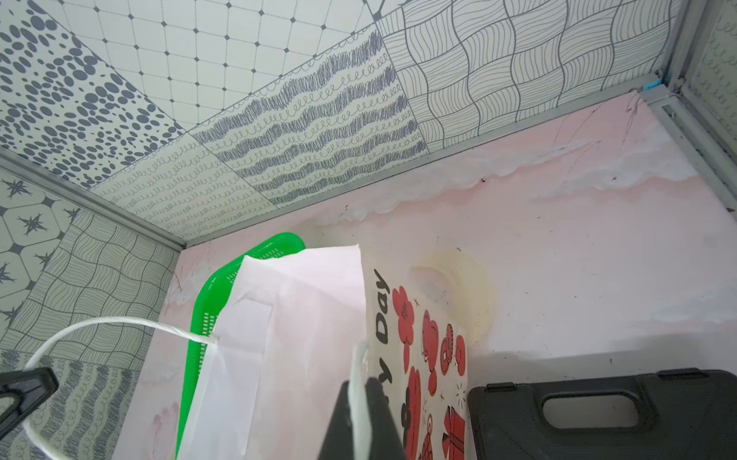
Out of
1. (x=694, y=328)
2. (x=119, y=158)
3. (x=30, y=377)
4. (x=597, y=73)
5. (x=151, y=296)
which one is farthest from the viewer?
(x=151, y=296)

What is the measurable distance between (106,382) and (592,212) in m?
1.038

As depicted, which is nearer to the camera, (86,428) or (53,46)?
(53,46)

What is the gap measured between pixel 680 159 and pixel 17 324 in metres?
1.171

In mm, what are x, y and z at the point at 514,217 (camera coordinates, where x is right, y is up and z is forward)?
(229, 18, 478)

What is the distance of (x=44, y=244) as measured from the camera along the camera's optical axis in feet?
2.103

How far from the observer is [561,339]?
38.4cm

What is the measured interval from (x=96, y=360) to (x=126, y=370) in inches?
2.97

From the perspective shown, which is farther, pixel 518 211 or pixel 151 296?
pixel 151 296

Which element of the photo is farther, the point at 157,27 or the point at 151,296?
the point at 151,296

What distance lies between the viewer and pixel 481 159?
555mm

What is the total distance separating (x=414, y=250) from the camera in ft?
1.746

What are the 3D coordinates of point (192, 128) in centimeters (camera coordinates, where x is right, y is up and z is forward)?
(-34.6, 18.6, 57.0)

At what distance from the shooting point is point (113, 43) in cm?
43.8

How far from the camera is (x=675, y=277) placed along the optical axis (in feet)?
1.190

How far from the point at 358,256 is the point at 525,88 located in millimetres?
493

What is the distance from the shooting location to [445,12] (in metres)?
0.418

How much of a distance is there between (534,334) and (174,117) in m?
0.685

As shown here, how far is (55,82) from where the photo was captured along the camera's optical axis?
0.486 metres

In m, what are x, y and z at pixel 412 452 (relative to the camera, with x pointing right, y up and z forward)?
(0.027, -0.129, 0.189)

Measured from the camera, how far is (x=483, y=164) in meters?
0.547

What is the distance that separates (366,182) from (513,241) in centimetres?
33.4

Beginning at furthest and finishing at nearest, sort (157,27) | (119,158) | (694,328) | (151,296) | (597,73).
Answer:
1. (151,296)
2. (119,158)
3. (597,73)
4. (157,27)
5. (694,328)
